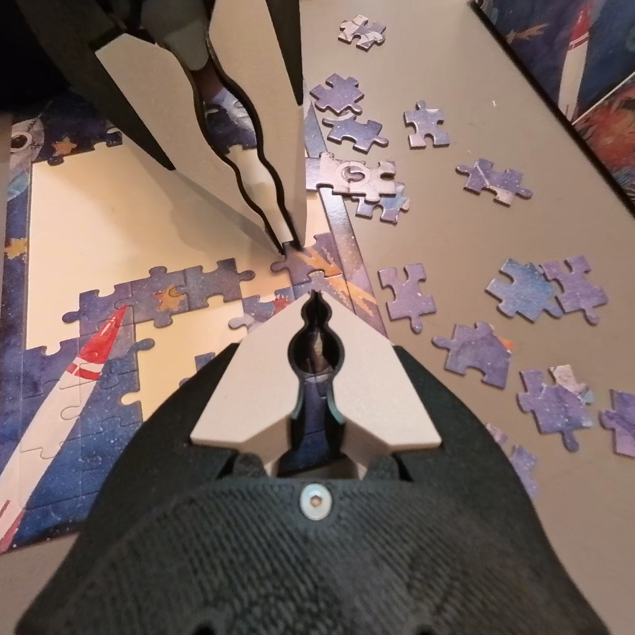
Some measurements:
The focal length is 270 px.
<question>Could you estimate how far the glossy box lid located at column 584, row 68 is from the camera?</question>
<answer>174 millimeters.</answer>
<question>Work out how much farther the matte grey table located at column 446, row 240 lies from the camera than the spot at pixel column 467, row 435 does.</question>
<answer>102 millimeters.</answer>
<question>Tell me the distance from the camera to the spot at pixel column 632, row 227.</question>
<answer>167 millimeters.</answer>
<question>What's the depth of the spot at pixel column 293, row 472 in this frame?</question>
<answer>134 millimeters.</answer>
